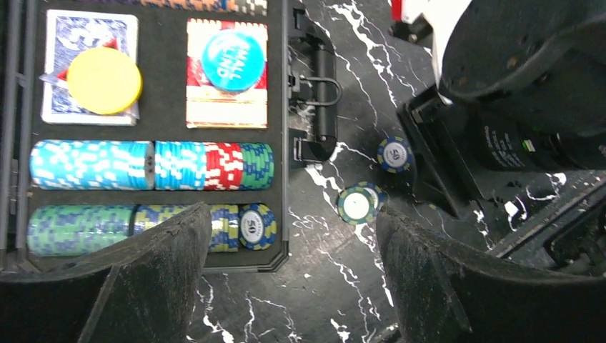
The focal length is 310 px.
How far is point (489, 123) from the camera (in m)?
0.189
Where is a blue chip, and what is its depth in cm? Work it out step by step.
Pixel: (395, 154)
Edges: (394, 136), (394, 173)
Apparent span = 173 − 136 = 37 px
Physical span ≈ 4.0 cm
Distance = focal length × physical span ÷ apparent span = 310 × 4.0 ÷ 37 = 33.5 cm
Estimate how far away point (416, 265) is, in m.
0.100
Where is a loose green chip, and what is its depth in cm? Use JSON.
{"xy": [356, 204], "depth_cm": 32.4}
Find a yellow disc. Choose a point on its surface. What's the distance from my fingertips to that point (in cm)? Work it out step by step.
Where the fingertips would meet: at (292, 211), depth ≈ 14.9 cm
Yellow disc: at (104, 80), depth ≈ 22.8 cm
Forward = object depth − fingertip depth = 22.8 − 14.9 = 7.9 cm
Right of the fingertips ≈ -14.1 cm
Down from the fingertips ≈ -8.8 cm
Distance = √(forward² + right² + down²) = √(7.9² + (-14.1)² + (-8.8)²) = 18.4 cm
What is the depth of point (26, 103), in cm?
24.0
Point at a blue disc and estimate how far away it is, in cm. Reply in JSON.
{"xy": [231, 61], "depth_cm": 24.2}
